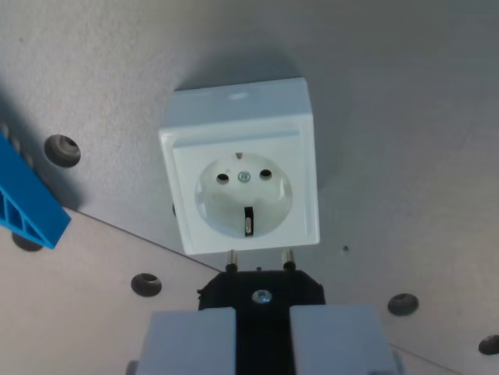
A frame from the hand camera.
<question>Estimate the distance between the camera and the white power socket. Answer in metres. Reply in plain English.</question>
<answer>It's 0.202 meters away.</answer>
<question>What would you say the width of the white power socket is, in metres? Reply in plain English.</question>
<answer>Maybe 0.057 meters.</answer>
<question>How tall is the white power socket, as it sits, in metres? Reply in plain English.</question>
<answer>It's 0.051 meters tall.</answer>
